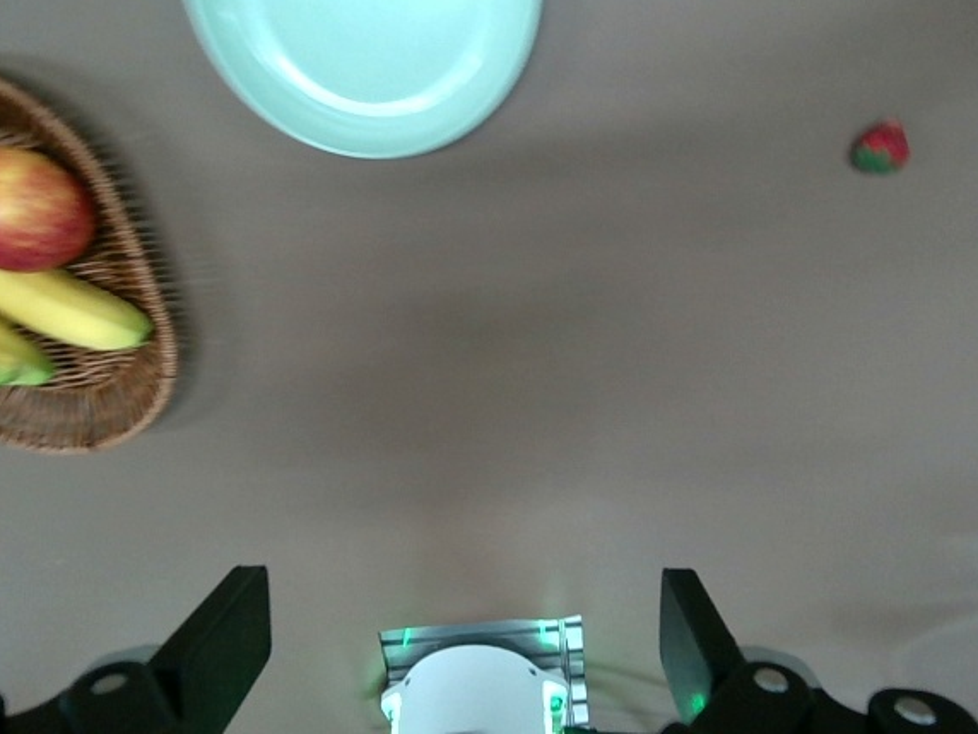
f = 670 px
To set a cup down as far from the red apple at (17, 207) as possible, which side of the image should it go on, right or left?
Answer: right
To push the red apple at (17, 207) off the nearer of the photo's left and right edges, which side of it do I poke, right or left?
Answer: right
